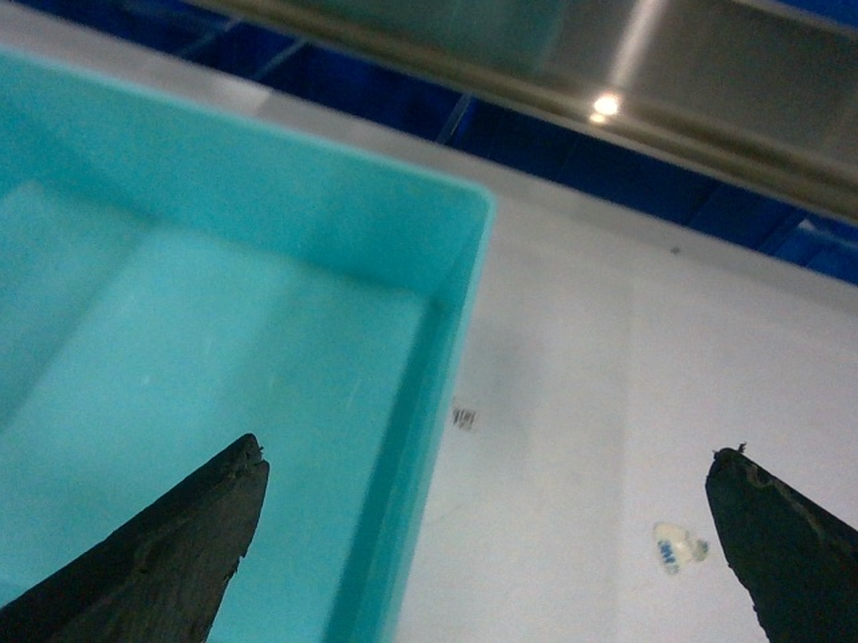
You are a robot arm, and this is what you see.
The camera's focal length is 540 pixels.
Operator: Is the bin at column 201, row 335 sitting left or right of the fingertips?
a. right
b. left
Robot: b
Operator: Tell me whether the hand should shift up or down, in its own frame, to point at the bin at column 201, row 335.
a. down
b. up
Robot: a
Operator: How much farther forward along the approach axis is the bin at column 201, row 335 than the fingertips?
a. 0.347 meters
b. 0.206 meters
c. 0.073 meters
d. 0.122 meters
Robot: b
